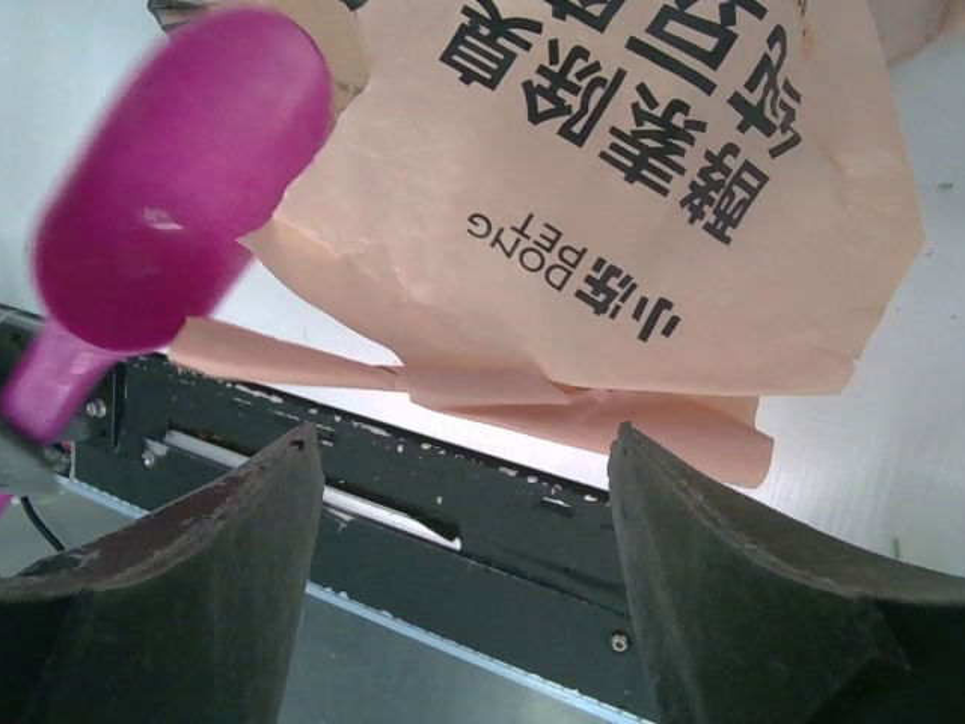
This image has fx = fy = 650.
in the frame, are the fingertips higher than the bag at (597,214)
No.
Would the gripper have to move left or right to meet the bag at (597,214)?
To bring the tool in line with the bag at (597,214), nudge it right.
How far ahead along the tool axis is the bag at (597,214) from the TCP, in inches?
In the pointing direction, the distance still to close between the jaws and the bag at (597,214) is 2.3 in.
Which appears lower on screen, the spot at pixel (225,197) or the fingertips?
The fingertips are lower in the photo.
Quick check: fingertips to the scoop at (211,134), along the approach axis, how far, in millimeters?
The remaining forward travel before the fingers are even with the scoop at (211,134) is 93 mm.
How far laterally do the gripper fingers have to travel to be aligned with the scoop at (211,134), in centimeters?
In the left-right direction, the scoop at (211,134) is displaced from the claw by 7.6 cm left.
